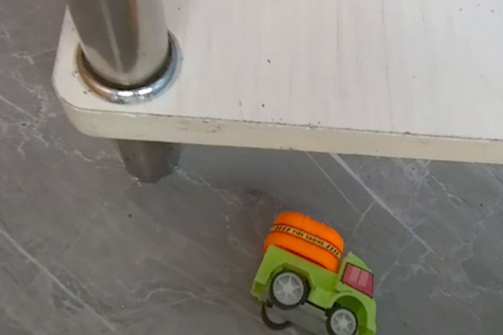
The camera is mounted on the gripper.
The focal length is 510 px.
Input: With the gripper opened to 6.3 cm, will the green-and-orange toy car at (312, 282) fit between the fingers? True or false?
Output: True
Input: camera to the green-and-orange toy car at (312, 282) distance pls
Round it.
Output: 18 cm
